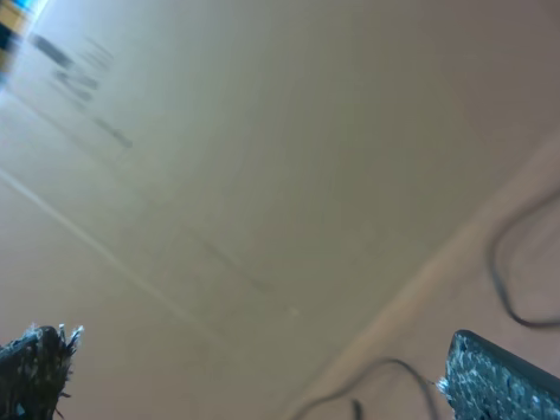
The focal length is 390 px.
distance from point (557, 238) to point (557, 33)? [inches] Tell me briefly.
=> 13.0 inches
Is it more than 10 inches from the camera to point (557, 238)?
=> Yes
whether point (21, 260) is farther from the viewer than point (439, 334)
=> Yes
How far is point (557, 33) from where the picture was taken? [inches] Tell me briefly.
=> It's roughly 22.7 inches from the lens.
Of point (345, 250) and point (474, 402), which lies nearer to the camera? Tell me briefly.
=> Point (474, 402) is nearer the lens.
